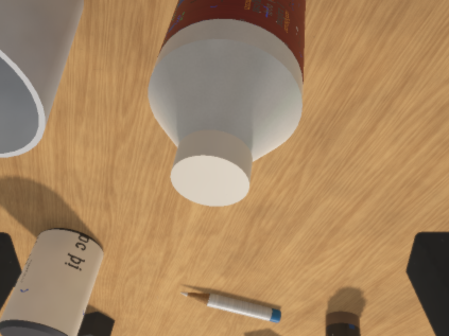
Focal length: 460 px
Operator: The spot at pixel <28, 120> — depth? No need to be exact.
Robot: Approximately 25 centimetres.
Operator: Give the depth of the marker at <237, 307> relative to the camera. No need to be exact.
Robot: Approximately 56 centimetres.
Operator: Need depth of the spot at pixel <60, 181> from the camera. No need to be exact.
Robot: Approximately 43 centimetres.
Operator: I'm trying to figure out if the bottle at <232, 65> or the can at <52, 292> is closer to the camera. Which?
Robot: The bottle.
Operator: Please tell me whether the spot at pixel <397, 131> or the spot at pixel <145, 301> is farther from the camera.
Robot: The spot at pixel <145, 301>.
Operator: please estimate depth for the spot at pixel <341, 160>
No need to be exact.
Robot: Approximately 36 centimetres.
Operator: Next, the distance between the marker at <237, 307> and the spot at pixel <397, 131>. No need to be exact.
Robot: Approximately 32 centimetres.
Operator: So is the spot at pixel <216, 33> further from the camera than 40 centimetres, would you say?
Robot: Nope.
